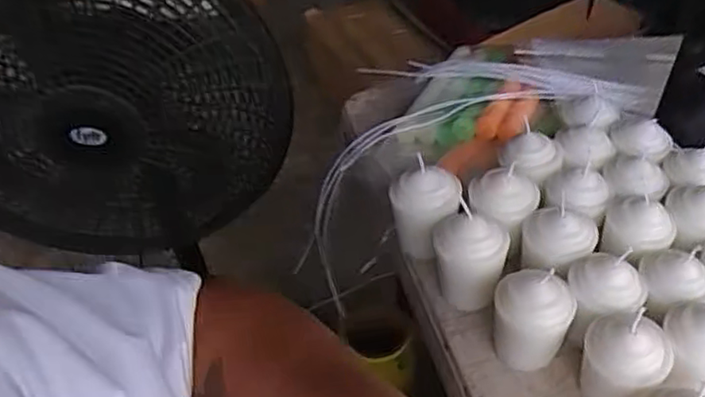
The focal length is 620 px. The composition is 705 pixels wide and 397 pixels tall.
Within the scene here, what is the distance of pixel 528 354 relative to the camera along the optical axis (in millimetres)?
418

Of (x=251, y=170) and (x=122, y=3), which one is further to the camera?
(x=251, y=170)

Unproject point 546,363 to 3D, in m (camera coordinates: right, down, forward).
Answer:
(0.141, 0.120, 0.429)

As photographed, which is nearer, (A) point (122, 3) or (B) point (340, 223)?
(B) point (340, 223)

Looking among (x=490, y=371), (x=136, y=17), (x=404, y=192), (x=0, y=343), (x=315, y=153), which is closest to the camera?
(x=0, y=343)

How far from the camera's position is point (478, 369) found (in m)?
0.45

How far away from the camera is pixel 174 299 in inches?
13.57

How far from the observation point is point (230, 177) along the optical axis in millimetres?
865

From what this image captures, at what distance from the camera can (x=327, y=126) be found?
2049 millimetres

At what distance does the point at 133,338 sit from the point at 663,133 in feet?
1.57

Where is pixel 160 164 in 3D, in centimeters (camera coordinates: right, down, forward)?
(-22.6, -3.9, 82.5)

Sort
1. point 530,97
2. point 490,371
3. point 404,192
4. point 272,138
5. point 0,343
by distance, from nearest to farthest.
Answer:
point 0,343
point 490,371
point 404,192
point 530,97
point 272,138

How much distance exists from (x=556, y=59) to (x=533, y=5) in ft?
3.90

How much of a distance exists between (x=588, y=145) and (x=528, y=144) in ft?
0.20

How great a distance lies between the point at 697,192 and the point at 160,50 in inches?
23.17

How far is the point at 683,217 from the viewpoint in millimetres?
483

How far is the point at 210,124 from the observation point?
0.82m

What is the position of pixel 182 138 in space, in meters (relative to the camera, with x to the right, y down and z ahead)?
(-0.194, -0.068, 0.798)

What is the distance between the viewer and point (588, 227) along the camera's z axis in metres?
0.46

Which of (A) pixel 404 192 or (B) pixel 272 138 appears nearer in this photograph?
(A) pixel 404 192

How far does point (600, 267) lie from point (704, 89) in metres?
0.25

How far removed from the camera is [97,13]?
0.77 m

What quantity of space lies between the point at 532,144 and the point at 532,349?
195 millimetres
